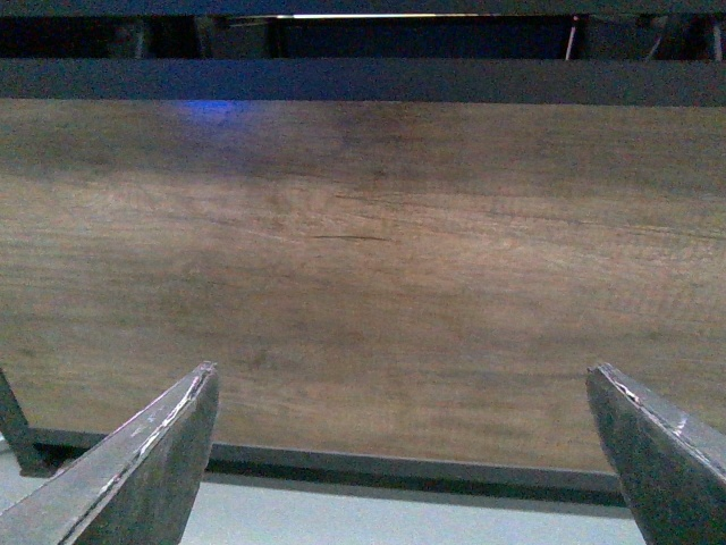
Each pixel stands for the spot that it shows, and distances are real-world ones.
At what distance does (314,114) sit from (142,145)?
0.16 metres

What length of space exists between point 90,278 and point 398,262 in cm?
32.2

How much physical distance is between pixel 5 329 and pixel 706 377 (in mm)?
764

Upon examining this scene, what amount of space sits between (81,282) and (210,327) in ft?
0.46

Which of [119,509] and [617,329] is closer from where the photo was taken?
[119,509]

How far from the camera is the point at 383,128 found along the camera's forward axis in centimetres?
36.8

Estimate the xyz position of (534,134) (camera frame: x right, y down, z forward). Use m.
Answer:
(0.137, -0.114, 0.358)

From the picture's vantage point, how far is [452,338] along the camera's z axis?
1.529 feet

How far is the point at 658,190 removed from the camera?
1.219 ft

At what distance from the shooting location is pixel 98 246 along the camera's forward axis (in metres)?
0.45

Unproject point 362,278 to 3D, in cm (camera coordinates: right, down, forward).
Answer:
(-0.1, 0.1, 44.1)

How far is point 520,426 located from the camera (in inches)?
20.64

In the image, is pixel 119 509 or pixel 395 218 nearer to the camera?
pixel 119 509

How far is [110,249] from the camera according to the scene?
449 millimetres

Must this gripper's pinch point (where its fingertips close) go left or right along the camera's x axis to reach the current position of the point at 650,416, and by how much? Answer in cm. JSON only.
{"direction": "right", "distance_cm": 4.4}

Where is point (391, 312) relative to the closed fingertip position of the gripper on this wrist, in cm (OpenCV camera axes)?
(2.1, 1.2, 35.7)

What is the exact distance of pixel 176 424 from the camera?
80 millimetres

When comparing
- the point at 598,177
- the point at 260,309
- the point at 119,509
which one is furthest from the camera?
the point at 260,309

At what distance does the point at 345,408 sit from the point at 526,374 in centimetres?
21.3

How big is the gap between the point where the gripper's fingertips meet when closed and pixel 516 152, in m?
0.32

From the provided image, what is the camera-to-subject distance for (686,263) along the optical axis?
400mm

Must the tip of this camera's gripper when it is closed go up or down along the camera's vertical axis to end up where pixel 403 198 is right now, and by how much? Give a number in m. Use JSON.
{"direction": "up", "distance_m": 0.092}

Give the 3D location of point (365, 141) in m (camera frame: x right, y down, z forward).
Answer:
(0.002, -0.114, 0.375)

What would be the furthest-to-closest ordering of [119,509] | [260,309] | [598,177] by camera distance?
[260,309] → [598,177] → [119,509]

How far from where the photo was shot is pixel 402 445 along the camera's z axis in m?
0.56

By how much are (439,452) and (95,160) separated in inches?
19.20
